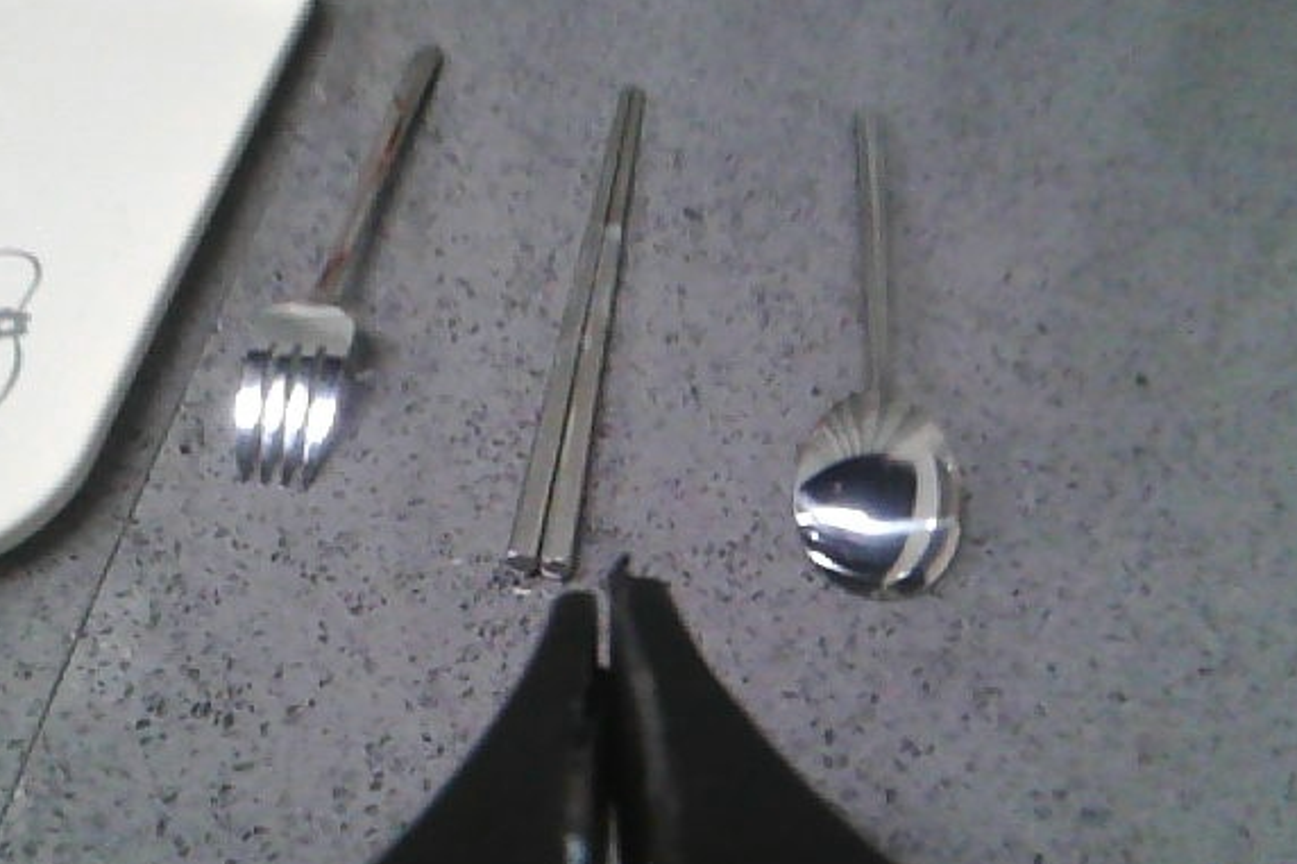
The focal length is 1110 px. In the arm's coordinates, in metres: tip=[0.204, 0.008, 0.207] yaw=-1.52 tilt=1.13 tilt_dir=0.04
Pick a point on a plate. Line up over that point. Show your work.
Plate: at (71, 78)
Where the gripper would land: below the image
Error right in the image ≈ -0.165 m
Error up in the image ≈ 0.254 m
Image right, in the arm's axes = (cos(yaw), sin(yaw)) = (cos(-1.52), sin(-1.52)) = (0.051, -0.999)
Image up, in the arm's axes = (-sin(yaw), cos(yaw)) = (0.999, 0.051)
Move = error right × image right + error up × image up = -0.165 × (0.051, -0.999) + 0.254 × (0.999, 0.051) = (0.245, 0.178) m
New position = tip + move = (0.204, 0.008) + (0.245, 0.178) = (0.449, 0.186) m
Length of the move = √(0.245² + 0.178²) = 0.303 m
Lined up already (within 0.02 m)? 0.303 ≥ 0.02, so no
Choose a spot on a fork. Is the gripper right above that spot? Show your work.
Fork: at (293, 377)
Where the gripper would land: below the image
Error right in the image ≈ -0.075 m
Error up in the image ≈ 0.129 m
Image right, in the arm's axes = (cos(yaw), sin(yaw)) = (cos(-1.52), sin(-1.52)) = (0.051, -0.999)
Image up, in the arm's axes = (-sin(yaw), cos(yaw)) = (0.999, 0.051)
Move = error right × image right + error up × image up = -0.075 × (0.051, -0.999) + 0.129 × (0.999, 0.051) = (0.125, 0.082) m
New position = tip + move = (0.204, 0.008) + (0.125, 0.082) = (0.329, 0.090) m
Length of the move = √(0.125² + 0.082²) = 0.149 m
Lined up (within 0.02 m)? 0.149 ≥ 0.02, so no
